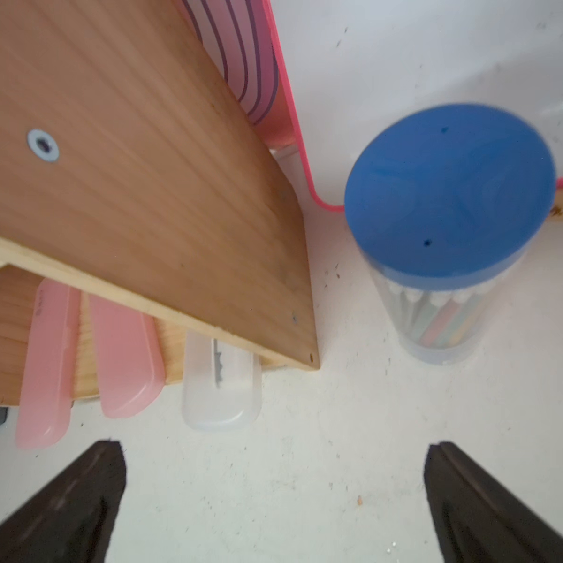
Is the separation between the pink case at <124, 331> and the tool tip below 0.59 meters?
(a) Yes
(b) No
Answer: (a) Yes
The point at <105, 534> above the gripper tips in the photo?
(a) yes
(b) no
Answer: (b) no
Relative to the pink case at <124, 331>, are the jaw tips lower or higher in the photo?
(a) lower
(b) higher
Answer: (a) lower
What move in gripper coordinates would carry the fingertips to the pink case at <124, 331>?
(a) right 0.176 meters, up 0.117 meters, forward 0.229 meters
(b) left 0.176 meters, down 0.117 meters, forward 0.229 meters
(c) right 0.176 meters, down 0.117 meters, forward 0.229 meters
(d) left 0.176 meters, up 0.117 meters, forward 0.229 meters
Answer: (b) left 0.176 meters, down 0.117 meters, forward 0.229 meters
